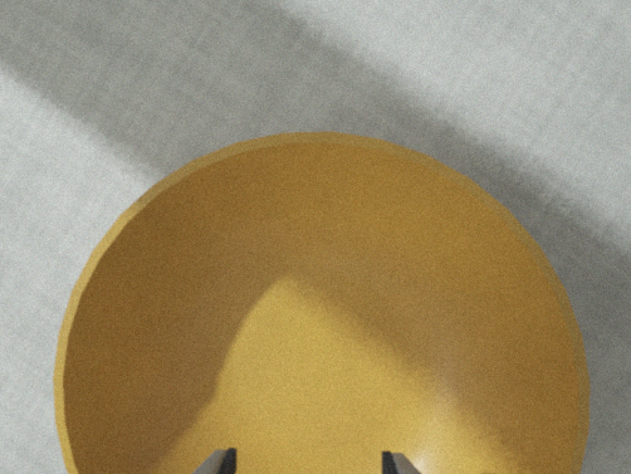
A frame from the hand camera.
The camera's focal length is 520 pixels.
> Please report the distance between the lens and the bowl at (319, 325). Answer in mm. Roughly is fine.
around 187 millimeters
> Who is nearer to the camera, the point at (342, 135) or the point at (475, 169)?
the point at (342, 135)
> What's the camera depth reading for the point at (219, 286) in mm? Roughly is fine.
around 185 millimeters
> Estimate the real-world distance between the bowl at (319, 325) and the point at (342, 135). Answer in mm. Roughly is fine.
around 74 millimeters
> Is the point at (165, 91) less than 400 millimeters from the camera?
yes
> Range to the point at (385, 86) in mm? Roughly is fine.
around 184 millimeters
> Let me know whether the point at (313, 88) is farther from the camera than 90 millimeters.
yes
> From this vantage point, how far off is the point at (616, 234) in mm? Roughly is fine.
around 181 millimeters
